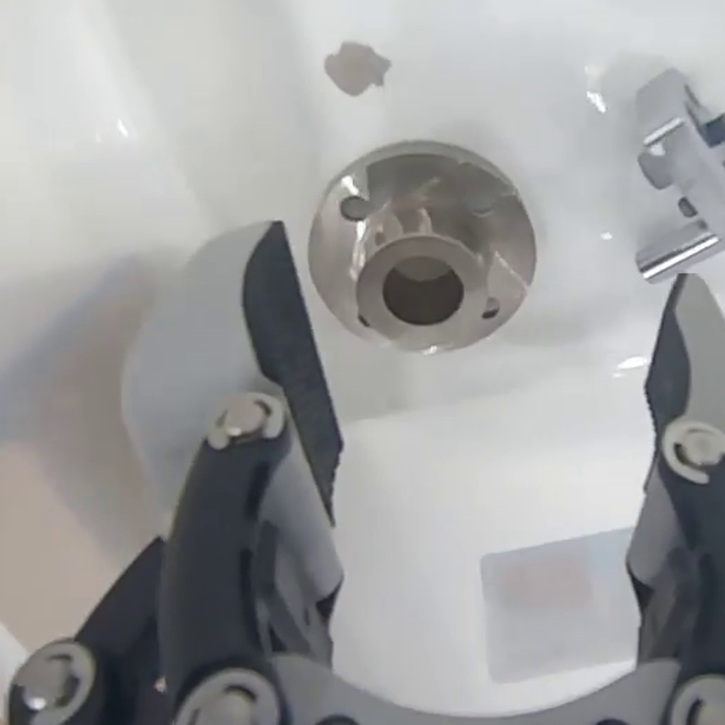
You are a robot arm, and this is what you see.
The real-world width of the round metal hub at (x=418, y=236) is close to 49 millimeters.
The camera is separated from the round metal hub at (x=418, y=236) by 139 millimeters.
